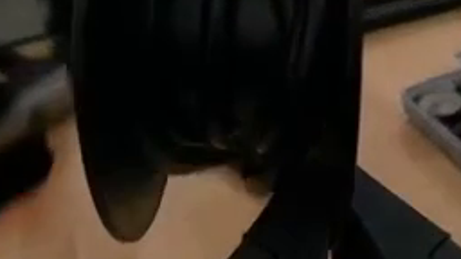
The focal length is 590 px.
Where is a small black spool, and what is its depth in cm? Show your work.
Position in the image: (215, 65)
Opposite edges: (74, 14), (359, 14)
Apparent size = 359 - 74 = 285 px
Physical size ≈ 4.6 cm
Depth = focal length · physical size / apparent size = 590 · 4.6 / 285 = 9.5 cm
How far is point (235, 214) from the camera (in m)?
0.461
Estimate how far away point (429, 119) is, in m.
0.503
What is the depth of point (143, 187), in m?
0.113
